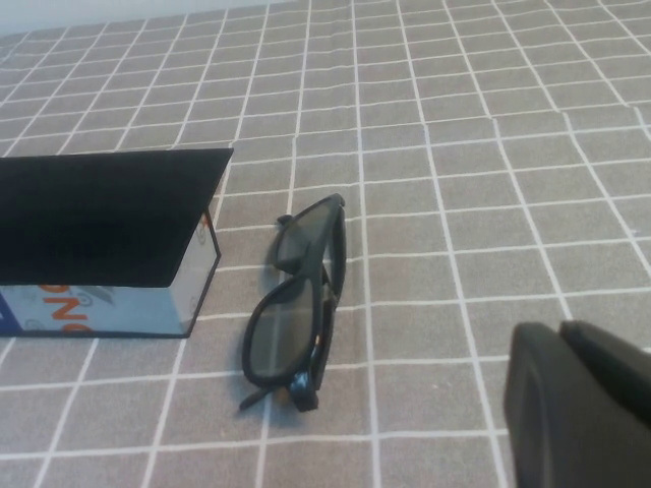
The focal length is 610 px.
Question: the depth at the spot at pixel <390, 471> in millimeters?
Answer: 255

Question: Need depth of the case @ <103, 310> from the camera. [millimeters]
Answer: 319

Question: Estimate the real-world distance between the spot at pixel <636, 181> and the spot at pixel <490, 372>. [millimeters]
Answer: 190

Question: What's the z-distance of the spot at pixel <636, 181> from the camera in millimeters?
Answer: 394

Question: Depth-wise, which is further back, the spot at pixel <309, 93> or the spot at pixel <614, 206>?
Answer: spot at pixel <309, 93>

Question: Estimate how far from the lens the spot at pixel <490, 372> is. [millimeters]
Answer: 289

